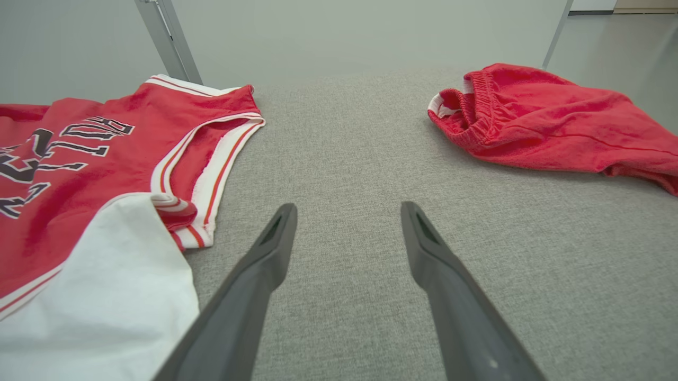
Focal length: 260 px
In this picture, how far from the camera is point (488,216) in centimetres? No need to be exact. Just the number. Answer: 19
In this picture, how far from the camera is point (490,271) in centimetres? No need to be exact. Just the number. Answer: 16
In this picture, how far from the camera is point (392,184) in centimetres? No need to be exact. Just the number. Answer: 21
